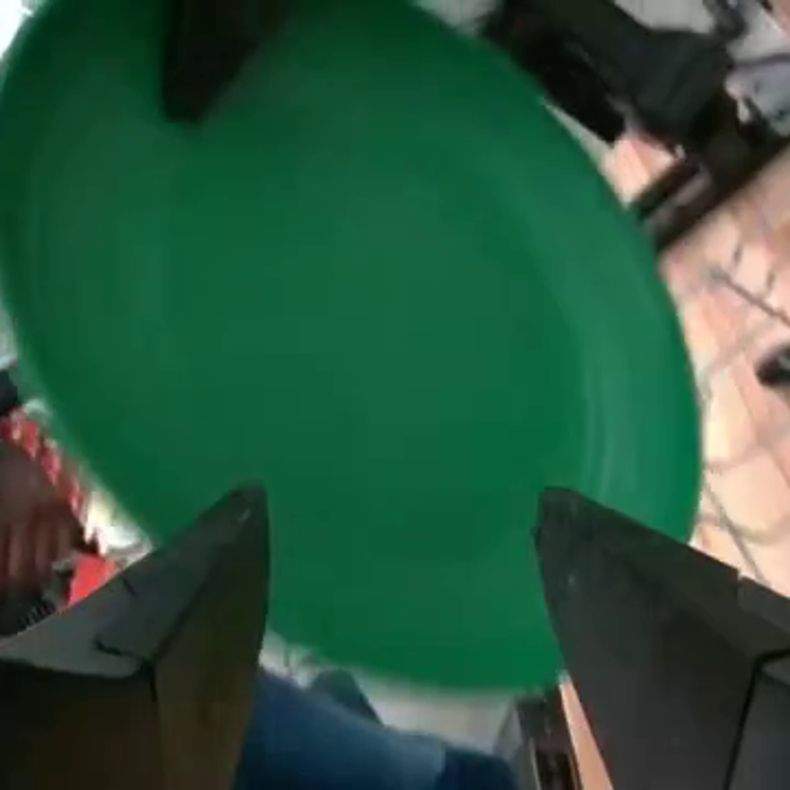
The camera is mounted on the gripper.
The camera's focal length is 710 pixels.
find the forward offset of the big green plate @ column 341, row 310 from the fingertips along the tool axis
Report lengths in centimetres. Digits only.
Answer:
13
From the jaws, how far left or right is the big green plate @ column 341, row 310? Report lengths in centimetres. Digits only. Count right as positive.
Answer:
-1
